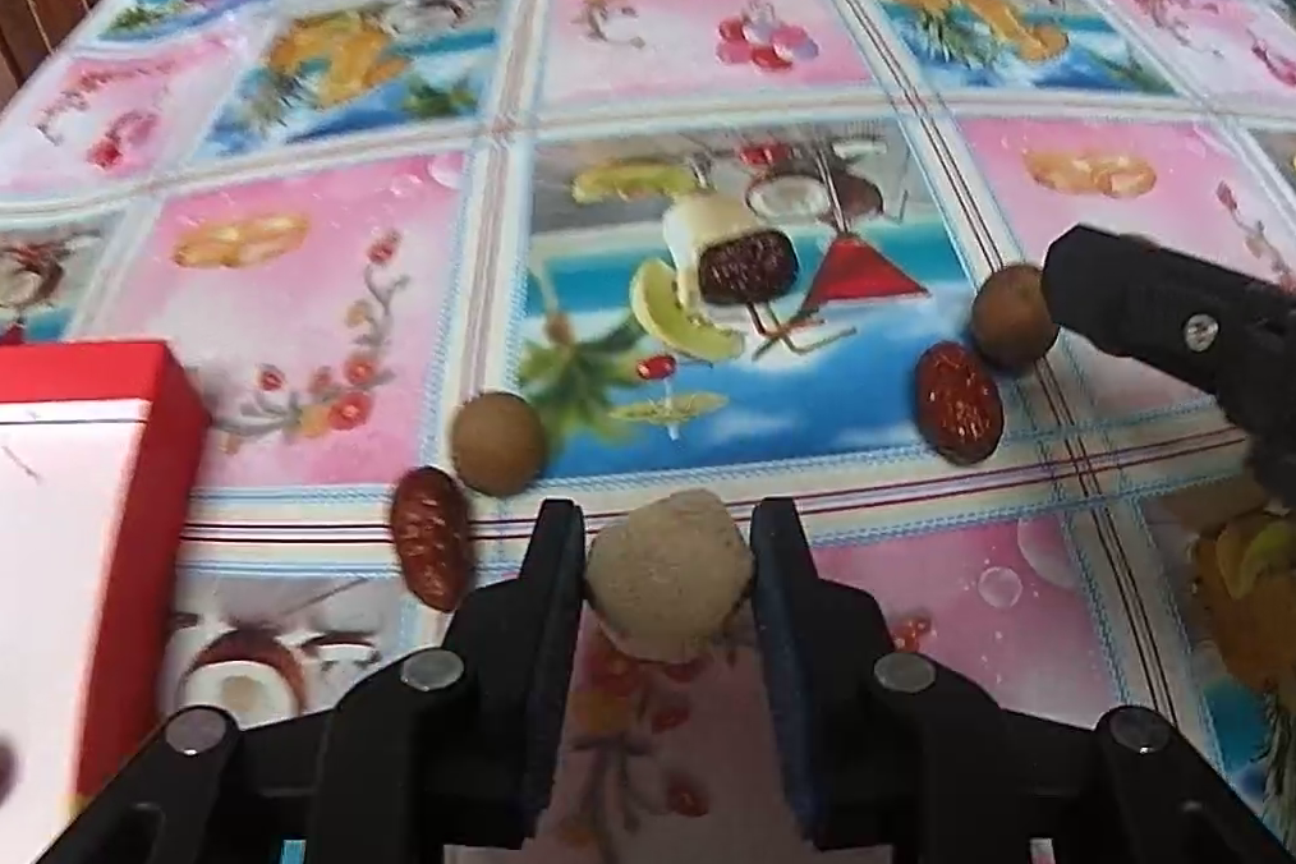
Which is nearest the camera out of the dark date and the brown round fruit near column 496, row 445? the brown round fruit
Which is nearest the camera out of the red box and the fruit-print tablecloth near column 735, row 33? the red box
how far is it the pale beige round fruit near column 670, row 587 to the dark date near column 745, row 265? ~0.107 m
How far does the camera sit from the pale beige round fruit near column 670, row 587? ~0.107 m
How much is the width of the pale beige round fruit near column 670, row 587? ~0.025 m
